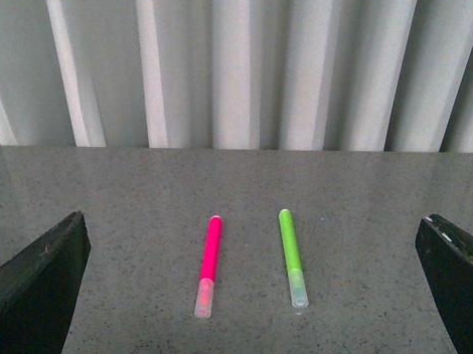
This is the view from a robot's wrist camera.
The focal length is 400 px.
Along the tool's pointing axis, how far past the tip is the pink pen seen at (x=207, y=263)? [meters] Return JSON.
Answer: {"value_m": 0.222}
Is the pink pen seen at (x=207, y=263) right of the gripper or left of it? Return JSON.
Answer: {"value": "left"}
